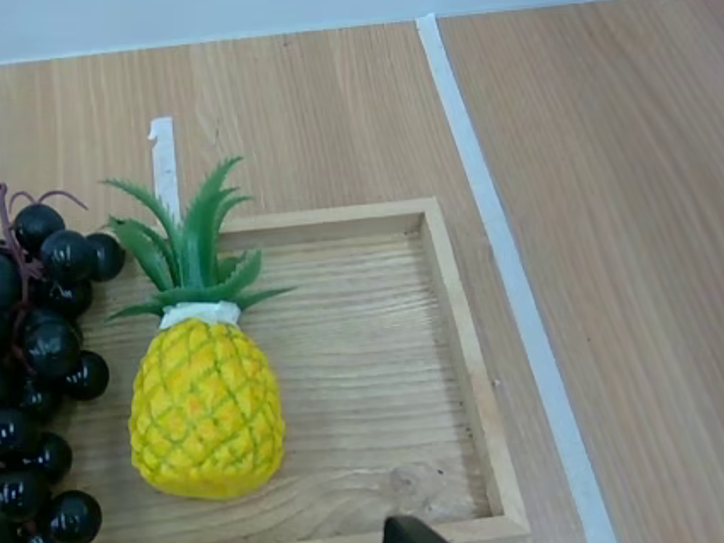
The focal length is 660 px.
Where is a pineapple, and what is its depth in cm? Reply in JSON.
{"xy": [205, 427], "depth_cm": 22.5}
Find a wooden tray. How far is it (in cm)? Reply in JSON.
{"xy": [395, 427], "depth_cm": 28.4}
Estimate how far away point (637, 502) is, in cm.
27.6
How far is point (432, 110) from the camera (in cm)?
37.1
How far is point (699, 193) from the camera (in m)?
0.343
